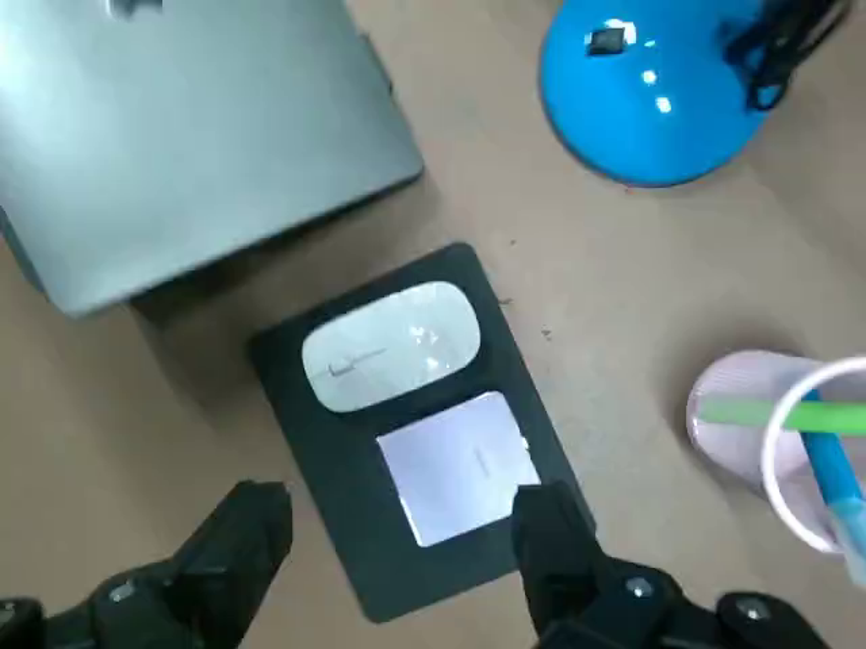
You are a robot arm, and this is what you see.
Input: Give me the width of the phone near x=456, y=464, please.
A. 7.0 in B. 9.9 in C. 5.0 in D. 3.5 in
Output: D
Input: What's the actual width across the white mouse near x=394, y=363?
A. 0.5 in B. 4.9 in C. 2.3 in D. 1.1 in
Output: C
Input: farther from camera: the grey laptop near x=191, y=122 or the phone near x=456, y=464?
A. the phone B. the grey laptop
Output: A
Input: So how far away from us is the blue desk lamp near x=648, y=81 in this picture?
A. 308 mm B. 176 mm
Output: A
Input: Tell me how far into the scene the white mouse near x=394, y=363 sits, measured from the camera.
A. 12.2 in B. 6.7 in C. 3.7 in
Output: A
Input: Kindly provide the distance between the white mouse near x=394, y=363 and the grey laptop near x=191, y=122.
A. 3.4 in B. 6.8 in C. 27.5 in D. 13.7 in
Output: B
